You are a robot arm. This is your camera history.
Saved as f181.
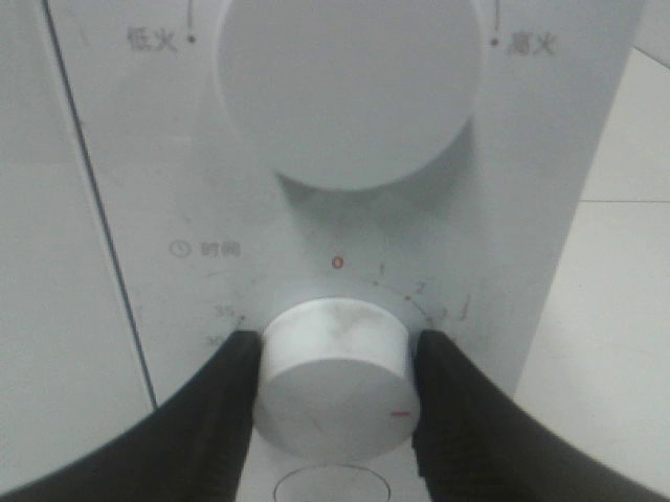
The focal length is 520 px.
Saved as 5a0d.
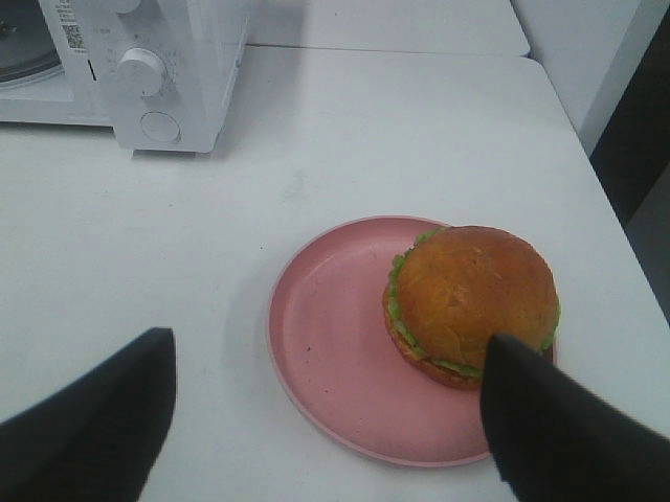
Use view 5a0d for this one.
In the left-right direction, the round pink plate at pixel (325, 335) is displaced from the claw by 0.2 cm left.
